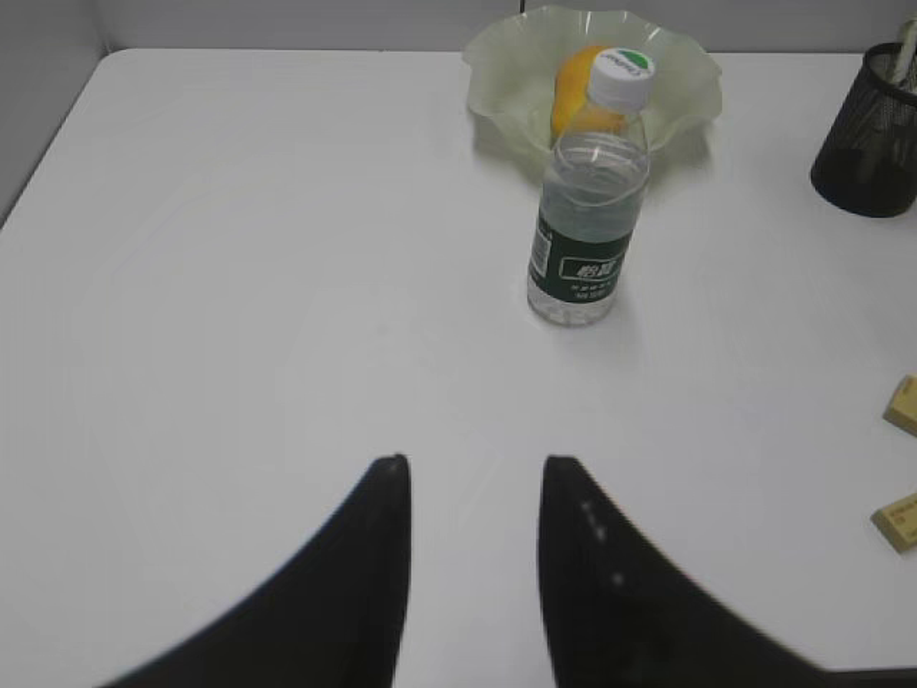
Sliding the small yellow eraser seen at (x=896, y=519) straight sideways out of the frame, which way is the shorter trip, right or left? right
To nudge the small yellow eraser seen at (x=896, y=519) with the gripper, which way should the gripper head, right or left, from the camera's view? right
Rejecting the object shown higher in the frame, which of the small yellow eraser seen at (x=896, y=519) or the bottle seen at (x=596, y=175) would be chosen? the small yellow eraser
